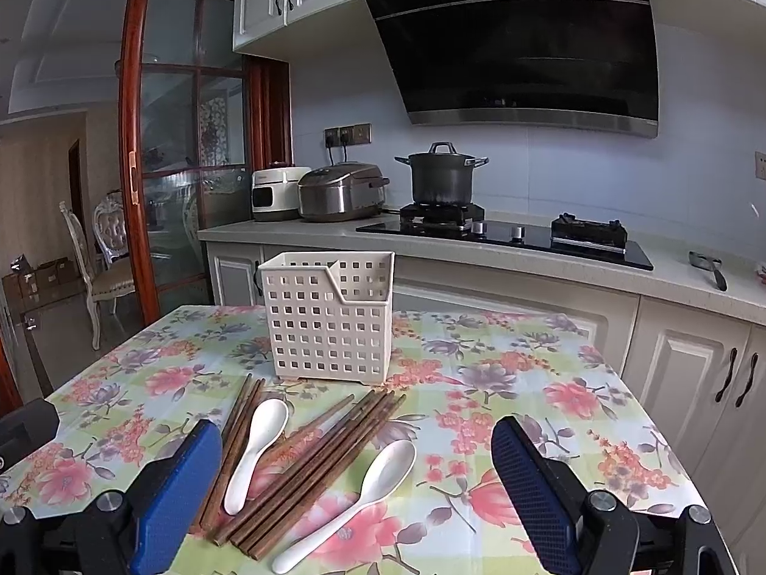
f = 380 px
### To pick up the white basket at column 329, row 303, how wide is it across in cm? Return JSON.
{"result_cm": 14.7}

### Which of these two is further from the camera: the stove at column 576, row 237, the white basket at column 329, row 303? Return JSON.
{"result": "stove"}

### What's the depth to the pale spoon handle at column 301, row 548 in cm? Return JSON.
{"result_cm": 23.7}

